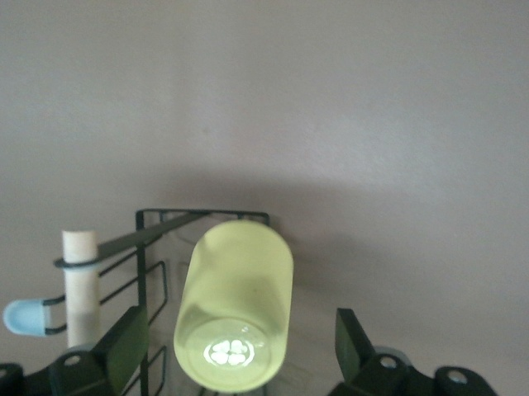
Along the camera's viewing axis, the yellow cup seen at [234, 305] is 15.6 cm out.
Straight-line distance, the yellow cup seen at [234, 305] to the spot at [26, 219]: 30.7 cm.
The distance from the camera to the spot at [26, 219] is 34.0 cm.
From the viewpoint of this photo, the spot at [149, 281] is 32.5 cm away.
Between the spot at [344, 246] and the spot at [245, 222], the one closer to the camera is the spot at [245, 222].
